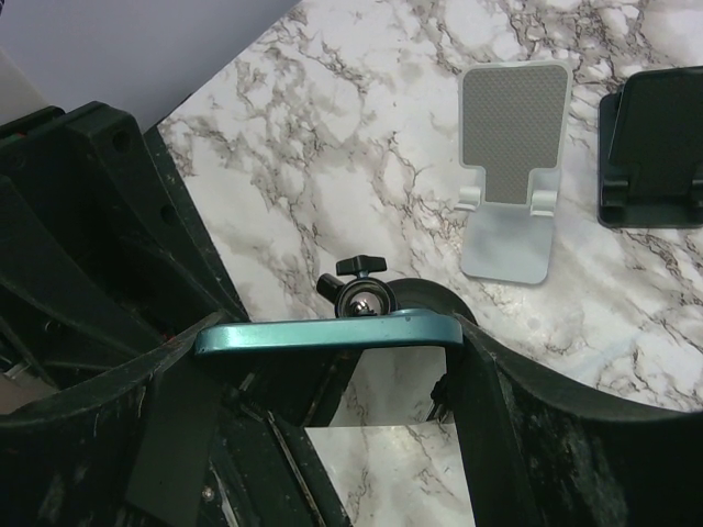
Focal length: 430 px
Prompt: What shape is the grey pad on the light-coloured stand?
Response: wide at the top, narrower at the bottom

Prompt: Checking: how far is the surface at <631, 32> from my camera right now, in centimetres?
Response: 36.4 cm.

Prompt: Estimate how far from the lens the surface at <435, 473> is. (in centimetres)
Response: 31.9 cm.

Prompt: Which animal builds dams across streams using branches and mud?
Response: a beaver

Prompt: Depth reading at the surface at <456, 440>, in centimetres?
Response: 32.1 cm.

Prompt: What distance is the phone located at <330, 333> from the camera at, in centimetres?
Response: 11.2 cm.

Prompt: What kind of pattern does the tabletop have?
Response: grey marble veins on white

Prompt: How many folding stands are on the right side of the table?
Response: two

